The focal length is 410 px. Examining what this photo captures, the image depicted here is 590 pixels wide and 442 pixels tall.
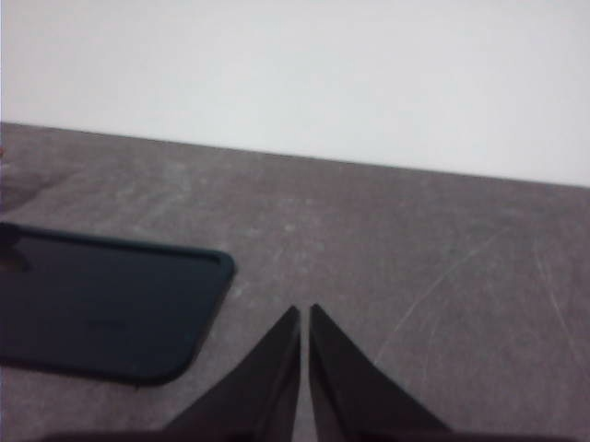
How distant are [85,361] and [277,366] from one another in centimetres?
24.3

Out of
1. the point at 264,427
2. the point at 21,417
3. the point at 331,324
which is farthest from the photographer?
the point at 21,417

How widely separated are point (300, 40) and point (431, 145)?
0.270 metres

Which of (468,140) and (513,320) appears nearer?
(513,320)

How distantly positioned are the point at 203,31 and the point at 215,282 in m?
0.456

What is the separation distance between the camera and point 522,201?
2.045ft

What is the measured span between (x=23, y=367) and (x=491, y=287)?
15.47 inches

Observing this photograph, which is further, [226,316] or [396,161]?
[396,161]

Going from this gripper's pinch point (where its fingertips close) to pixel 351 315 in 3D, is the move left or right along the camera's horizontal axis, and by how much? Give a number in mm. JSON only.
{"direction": "right", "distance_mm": 40}

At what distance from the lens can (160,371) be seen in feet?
0.895

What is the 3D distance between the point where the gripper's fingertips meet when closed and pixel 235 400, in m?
0.050

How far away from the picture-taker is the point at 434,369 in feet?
0.995

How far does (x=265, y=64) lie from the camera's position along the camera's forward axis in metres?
0.660

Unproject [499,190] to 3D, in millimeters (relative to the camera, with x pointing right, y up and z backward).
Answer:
(309, 47, -656)

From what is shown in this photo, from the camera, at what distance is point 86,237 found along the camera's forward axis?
41.7cm

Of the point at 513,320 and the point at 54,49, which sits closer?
the point at 513,320

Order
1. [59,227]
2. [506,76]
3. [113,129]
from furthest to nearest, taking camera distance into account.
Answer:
[113,129]
[506,76]
[59,227]

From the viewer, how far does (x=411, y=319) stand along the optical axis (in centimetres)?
35.2

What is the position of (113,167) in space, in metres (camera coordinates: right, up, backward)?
(-0.271, 0.076, -0.601)

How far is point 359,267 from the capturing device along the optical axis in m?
0.419

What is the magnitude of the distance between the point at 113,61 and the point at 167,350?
0.568 metres

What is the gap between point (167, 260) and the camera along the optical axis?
0.395m

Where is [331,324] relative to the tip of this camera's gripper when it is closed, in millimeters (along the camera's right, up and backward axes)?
(6, 3, 16)

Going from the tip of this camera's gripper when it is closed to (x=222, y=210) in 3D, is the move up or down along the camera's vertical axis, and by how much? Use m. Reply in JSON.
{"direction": "up", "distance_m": 0.041}

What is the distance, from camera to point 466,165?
696 mm

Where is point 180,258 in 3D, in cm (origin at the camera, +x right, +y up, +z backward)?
(-11.8, -3.7, -40.0)

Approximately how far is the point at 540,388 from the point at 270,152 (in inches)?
21.11
